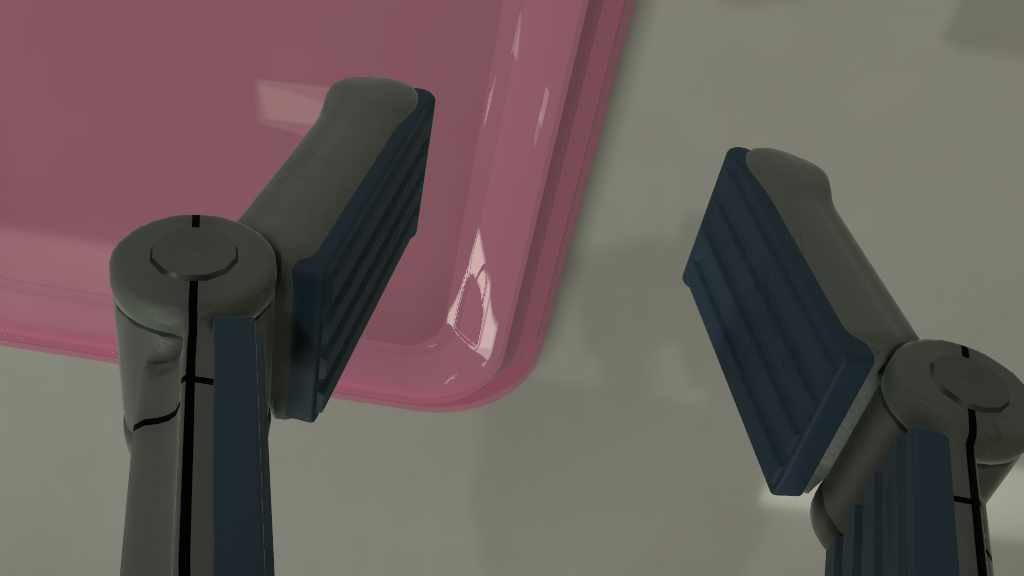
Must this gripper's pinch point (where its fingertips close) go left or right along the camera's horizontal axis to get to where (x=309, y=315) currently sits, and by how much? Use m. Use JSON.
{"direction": "left", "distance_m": 0.027}

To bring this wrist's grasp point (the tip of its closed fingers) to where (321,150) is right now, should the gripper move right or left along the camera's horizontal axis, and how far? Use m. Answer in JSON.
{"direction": "left", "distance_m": 0.029}

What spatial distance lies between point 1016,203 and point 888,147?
36mm

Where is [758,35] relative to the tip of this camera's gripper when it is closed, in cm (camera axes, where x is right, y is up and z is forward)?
(4.6, 4.6, 8.1)

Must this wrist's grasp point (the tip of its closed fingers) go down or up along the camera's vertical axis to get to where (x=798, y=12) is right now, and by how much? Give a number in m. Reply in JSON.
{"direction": "up", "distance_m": 0.050}

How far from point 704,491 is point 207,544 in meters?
0.247

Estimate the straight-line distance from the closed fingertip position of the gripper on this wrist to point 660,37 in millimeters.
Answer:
97

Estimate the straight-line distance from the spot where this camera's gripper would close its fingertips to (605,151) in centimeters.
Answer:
10.3

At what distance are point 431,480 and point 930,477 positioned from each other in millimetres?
225

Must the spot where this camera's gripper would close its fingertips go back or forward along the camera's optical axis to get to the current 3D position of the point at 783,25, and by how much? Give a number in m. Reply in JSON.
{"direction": "forward", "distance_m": 0.079}

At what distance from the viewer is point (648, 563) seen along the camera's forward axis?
1.046 ft

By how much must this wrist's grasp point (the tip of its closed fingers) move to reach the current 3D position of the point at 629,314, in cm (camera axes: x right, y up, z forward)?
(2.4, -1.5, 12.9)

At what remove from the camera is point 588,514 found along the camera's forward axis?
30.5cm

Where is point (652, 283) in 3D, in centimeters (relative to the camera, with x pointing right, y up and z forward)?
(3.6, 0.1, 24.9)

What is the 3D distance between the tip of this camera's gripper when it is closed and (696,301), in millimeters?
24

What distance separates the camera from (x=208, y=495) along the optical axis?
0.070m

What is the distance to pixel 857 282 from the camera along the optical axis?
0.351 feet

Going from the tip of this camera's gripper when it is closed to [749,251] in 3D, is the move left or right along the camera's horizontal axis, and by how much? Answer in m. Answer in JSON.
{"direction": "right", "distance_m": 0.023}

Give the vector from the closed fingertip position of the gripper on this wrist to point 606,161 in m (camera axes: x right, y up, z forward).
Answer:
(0.015, 0.022, 0.101)

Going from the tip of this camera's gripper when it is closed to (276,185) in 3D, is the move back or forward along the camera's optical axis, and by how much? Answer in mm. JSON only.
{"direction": "back", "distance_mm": 23}
